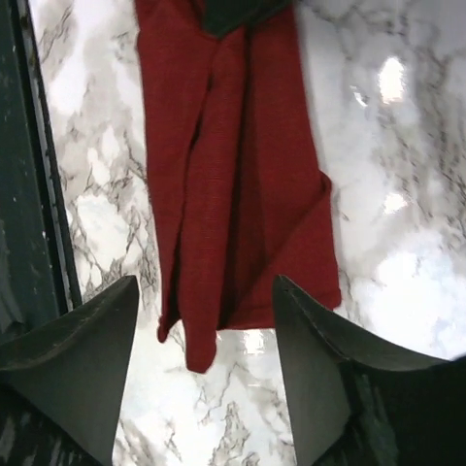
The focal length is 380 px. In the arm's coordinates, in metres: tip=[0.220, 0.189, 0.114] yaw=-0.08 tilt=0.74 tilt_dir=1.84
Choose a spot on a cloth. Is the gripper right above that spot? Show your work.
Cloth: at (243, 208)
Going straight down, the gripper lands at: (253, 241)
Offset right in the picture ≈ -0.007 m
Offset up in the picture ≈ 0.021 m
Picture right, in the arm's axes = (cos(yaw), sin(yaw)) = (cos(-0.08), sin(-0.08)) = (0.997, -0.080)
Picture up, in the arm's axes = (-sin(yaw), cos(yaw)) = (0.080, 0.997)
Move = offset right * picture right + offset up * picture up = -0.007 * (0.997, -0.080) + 0.021 * (0.080, 0.997) = (-0.005, 0.021) m
Goal = tip + move = (0.220, 0.189) + (-0.005, 0.021) = (0.215, 0.210) m
Length of the move = sqrt((-0.005)^2 + 0.021^2) = 0.022 m
Lined up (within 0.02 m)? 0.022 >= 0.02, so no
